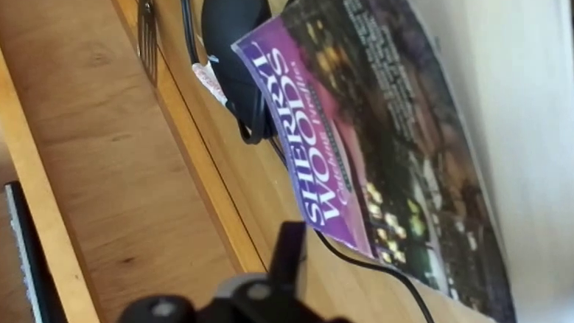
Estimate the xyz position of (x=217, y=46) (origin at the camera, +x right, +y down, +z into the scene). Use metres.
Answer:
(-0.040, -0.067, 0.328)

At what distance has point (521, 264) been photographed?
129 millimetres

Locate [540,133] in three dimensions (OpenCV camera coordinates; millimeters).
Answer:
(59, -7, 121)

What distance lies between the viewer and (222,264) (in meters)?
0.558

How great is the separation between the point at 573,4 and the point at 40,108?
1.915ft

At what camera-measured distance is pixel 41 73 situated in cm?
63.7

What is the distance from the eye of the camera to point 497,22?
0.117m

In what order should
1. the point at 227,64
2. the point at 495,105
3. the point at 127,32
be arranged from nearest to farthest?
1. the point at 495,105
2. the point at 227,64
3. the point at 127,32

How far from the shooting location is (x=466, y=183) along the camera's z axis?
133 mm

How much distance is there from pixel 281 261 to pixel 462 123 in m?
0.055

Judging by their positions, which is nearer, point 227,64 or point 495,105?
point 495,105

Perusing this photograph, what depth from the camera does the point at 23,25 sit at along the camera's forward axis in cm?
66.4

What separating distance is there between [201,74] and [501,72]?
34.3 cm

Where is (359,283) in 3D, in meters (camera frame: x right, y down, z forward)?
(0.045, 0.076, 0.329)

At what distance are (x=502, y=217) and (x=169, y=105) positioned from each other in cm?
52.3

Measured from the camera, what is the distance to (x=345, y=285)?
0.351 meters

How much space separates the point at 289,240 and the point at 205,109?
15.83 inches

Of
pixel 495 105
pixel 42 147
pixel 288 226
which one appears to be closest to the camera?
pixel 495 105

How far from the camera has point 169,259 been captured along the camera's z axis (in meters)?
0.551

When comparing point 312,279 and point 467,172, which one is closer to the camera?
point 467,172

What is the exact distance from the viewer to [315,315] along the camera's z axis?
103 mm

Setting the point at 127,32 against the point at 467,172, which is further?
the point at 127,32

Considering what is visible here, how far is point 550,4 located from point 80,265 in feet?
1.254
